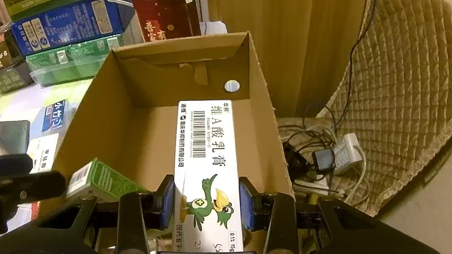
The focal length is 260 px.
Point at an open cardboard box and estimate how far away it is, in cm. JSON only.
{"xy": [105, 103], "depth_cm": 33.8}
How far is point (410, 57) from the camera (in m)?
0.426
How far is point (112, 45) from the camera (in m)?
0.486
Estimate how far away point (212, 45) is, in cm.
35.6
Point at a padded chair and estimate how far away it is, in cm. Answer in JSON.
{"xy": [411, 90], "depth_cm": 43.6}
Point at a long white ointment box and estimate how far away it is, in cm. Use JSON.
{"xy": [207, 157], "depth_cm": 14.1}
